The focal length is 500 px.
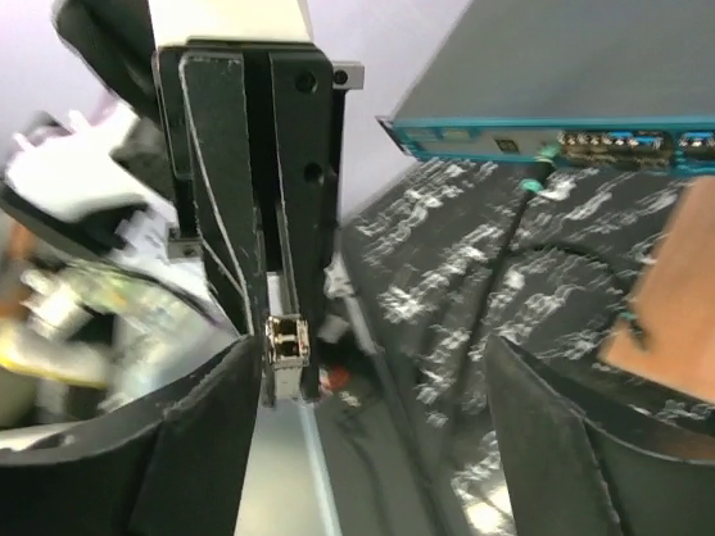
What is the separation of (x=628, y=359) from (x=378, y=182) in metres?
0.536

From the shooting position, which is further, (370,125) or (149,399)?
(370,125)

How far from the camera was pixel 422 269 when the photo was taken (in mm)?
728

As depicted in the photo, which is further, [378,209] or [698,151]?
[378,209]

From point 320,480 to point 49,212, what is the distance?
43.6 centimetres

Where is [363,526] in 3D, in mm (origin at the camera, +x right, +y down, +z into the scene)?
(7, 300, 573)

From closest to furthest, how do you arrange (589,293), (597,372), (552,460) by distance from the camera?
(552,460), (597,372), (589,293)

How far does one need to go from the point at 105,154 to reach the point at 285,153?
0.231 m

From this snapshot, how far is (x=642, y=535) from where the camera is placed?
6.1 cm

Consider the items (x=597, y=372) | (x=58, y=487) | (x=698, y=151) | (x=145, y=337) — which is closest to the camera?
(x=58, y=487)

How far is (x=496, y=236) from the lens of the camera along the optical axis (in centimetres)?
67.9

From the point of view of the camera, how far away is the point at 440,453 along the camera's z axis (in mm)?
566

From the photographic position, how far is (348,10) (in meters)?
0.730

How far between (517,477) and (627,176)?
59.7 centimetres

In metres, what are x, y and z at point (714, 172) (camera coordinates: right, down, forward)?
(0.186, -0.050, 0.252)

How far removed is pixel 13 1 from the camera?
651mm

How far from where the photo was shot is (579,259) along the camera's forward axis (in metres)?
0.586

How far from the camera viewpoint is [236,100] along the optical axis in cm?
18.1

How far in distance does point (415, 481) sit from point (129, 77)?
0.492 metres

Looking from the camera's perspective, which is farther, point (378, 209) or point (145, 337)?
point (145, 337)

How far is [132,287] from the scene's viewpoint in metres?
0.875

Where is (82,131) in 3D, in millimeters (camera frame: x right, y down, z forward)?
(-211, -105, 395)

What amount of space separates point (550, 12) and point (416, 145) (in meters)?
0.133
